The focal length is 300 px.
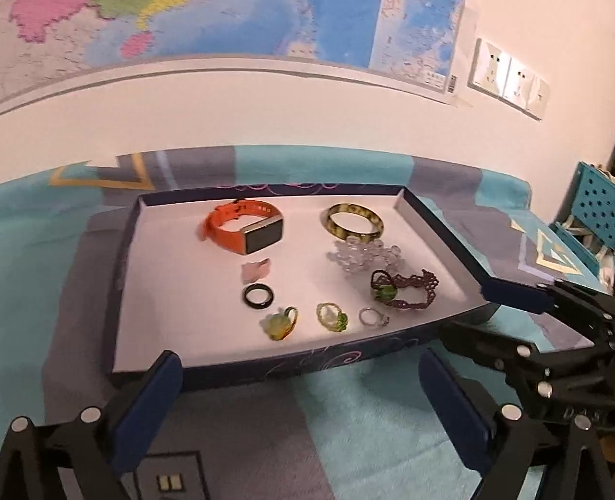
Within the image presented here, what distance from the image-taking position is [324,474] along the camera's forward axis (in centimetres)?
12.3

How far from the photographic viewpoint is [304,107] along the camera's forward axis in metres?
0.331

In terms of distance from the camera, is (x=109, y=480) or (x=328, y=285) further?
(x=328, y=285)

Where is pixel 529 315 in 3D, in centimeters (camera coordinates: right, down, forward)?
(23.4, 6.4, 24.1)

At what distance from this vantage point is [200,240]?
0.249 metres

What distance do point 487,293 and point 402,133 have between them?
11.07 inches

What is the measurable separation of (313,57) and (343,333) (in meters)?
0.300

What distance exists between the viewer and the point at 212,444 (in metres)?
0.127

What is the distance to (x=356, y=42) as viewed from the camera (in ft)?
0.957

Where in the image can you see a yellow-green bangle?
[355,220]

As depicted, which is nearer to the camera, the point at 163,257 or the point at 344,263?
the point at 163,257

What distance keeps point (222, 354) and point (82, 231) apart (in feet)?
0.679

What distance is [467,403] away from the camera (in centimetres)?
7.0

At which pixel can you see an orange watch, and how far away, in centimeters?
[245, 232], 23.0 centimeters

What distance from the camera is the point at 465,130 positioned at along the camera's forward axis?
1.352 feet

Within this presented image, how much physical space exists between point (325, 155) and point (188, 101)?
7.11 inches

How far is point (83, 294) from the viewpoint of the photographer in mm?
180

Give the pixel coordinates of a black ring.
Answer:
(258, 296)

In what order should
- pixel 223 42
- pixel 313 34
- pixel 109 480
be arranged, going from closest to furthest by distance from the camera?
pixel 109 480 < pixel 223 42 < pixel 313 34

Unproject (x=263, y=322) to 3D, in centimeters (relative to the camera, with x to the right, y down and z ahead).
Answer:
(-3.0, 4.9, 19.5)
